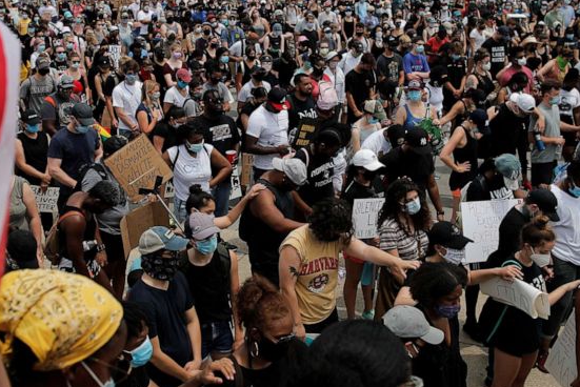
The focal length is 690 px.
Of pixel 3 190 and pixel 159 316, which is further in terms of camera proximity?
pixel 159 316

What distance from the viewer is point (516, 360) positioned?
484 centimetres

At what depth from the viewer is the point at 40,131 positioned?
7532mm

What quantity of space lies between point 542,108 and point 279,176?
14.1 ft

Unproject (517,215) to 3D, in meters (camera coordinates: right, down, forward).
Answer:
(1.76, 0.16, 5.50)

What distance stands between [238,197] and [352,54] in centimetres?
470

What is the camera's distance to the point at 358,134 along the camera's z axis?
8.81m

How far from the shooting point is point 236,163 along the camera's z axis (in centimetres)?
892

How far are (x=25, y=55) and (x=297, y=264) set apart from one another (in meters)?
13.6

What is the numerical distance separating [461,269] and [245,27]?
14523 mm

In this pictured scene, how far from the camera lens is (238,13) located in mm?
26201

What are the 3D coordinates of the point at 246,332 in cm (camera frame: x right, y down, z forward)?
(-23, 71, 364)

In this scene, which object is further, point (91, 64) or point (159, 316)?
point (91, 64)

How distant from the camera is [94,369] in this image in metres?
2.01

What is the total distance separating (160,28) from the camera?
18331mm

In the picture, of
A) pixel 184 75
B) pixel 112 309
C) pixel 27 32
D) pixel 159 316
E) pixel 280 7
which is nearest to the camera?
pixel 112 309

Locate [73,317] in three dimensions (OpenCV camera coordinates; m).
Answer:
(-0.58, 0.33, 1.88)

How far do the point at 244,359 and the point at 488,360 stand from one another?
9.65ft

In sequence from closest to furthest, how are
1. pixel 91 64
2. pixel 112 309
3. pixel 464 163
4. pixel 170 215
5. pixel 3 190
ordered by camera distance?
pixel 3 190 → pixel 112 309 → pixel 170 215 → pixel 464 163 → pixel 91 64

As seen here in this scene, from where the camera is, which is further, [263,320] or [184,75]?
[184,75]

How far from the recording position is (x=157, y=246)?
413 cm

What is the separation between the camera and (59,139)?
6.87 metres

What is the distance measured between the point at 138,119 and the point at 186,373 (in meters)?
5.51
